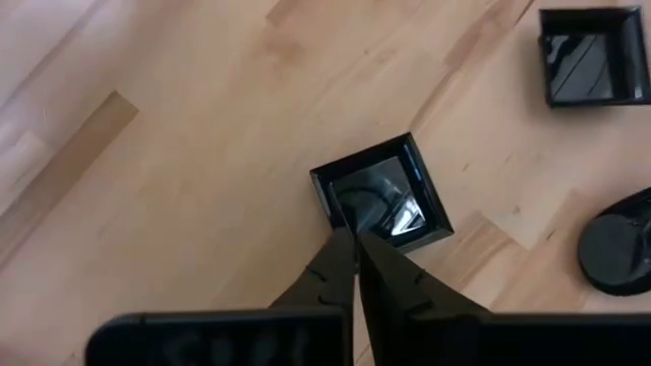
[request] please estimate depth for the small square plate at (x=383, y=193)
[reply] 0.189 metres.
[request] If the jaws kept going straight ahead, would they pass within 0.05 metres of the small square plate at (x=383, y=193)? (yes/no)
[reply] Yes.
